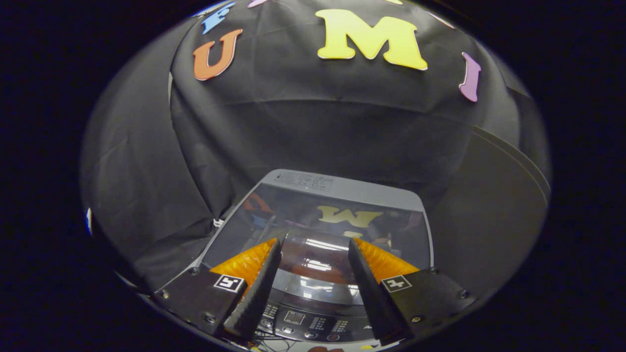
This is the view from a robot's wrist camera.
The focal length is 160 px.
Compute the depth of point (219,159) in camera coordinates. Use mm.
The camera is 764 mm from point (219,159).

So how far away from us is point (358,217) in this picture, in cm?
Its depth is about 26.1 cm.

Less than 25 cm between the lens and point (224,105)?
No.

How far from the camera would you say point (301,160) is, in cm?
Close to 65.3 cm.

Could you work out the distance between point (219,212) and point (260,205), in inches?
It comes to 33.6 in.

